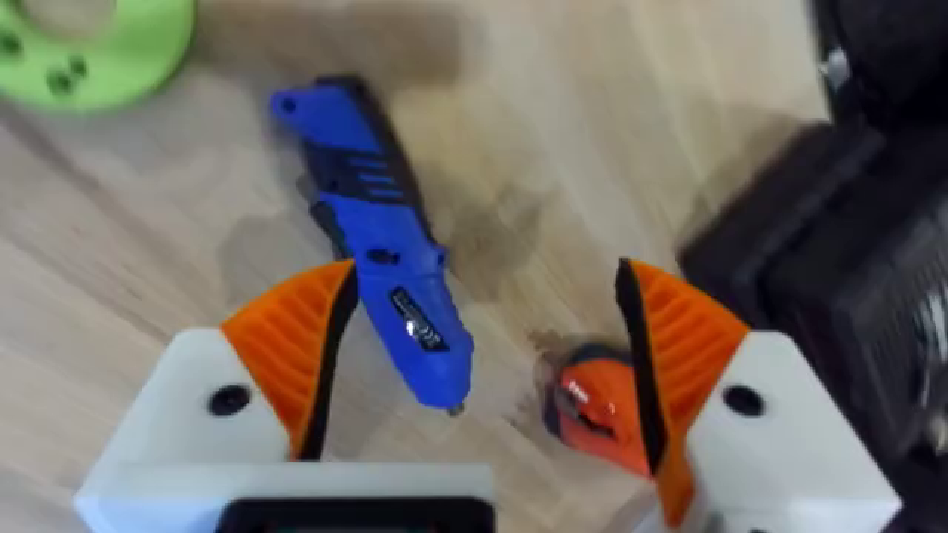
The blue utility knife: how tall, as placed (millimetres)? 44
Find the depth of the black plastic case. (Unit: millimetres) 351
